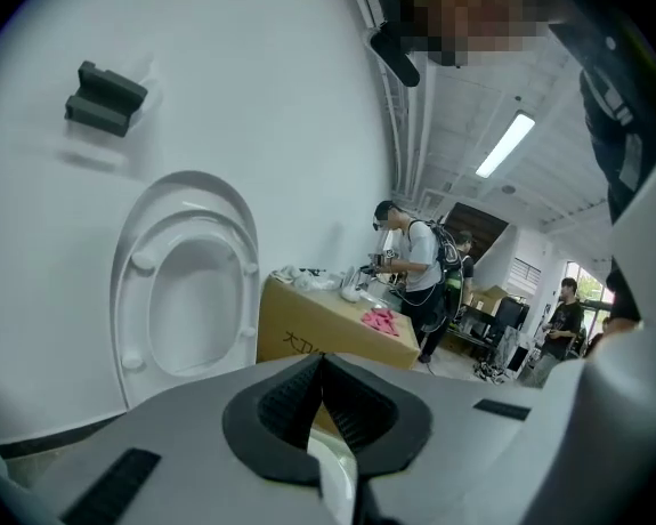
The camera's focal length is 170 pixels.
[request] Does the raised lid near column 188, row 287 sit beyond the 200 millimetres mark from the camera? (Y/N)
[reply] Y
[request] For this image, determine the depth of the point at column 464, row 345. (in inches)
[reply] 101.2
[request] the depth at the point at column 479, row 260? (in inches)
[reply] 156.1
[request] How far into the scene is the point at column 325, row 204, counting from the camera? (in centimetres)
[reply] 122.5
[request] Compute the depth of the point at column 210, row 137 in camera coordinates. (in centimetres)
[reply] 40.5
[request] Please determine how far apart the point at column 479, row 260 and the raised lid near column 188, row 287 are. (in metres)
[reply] 5.846
